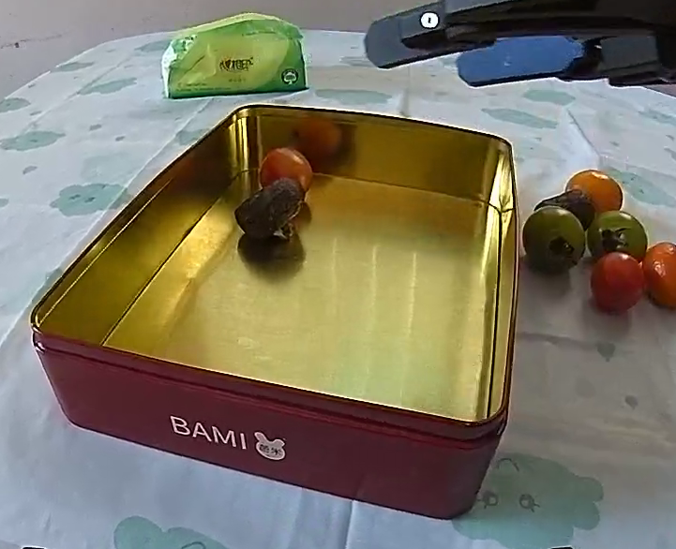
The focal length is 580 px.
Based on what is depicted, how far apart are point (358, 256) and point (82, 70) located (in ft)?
1.77

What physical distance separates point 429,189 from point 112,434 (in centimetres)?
25.7

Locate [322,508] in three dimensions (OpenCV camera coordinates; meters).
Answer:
(-0.005, 0.082, 0.192)

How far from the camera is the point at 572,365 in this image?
256 millimetres

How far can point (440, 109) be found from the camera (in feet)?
1.71

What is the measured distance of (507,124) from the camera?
504 millimetres

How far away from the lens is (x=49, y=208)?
363 mm

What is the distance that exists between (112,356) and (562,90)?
60.4 centimetres

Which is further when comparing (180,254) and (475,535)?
(180,254)

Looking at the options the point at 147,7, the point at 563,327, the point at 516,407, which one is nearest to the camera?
the point at 516,407

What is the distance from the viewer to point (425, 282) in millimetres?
300

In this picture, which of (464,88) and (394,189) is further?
(464,88)

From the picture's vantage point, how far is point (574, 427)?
226 millimetres

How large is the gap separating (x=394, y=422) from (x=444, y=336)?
105 mm

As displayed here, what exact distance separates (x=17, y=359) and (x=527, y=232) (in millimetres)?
273

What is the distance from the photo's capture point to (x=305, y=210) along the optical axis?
35.5 cm

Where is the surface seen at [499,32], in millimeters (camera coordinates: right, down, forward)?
(48, -74, 158)

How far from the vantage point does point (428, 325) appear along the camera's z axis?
27.3 centimetres

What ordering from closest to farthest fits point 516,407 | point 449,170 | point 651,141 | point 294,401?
point 294,401
point 516,407
point 449,170
point 651,141

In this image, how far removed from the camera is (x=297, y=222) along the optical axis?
0.34 metres

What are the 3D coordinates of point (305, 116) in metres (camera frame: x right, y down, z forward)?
(-0.020, -0.105, 0.371)

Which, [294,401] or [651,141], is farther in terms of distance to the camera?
[651,141]

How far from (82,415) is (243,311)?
95mm
